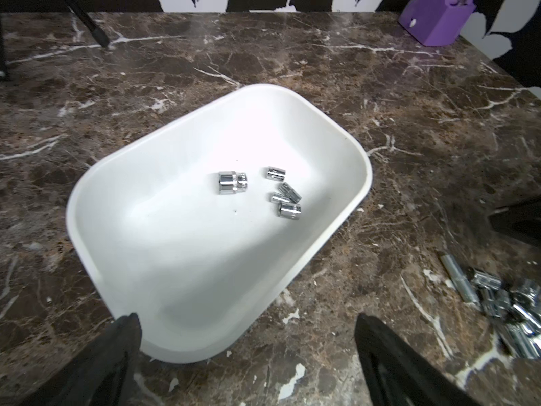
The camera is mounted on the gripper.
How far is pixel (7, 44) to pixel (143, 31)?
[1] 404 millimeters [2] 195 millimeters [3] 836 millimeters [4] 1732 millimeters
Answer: 2
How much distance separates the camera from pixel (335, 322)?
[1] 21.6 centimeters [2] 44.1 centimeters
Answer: 1
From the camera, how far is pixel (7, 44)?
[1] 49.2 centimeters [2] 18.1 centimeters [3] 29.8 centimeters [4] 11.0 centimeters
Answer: 3
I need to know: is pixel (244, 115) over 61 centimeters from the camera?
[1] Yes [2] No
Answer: 2
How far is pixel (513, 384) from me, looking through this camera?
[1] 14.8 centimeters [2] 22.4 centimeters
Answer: 2
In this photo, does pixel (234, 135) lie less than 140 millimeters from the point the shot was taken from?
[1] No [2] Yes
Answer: 1
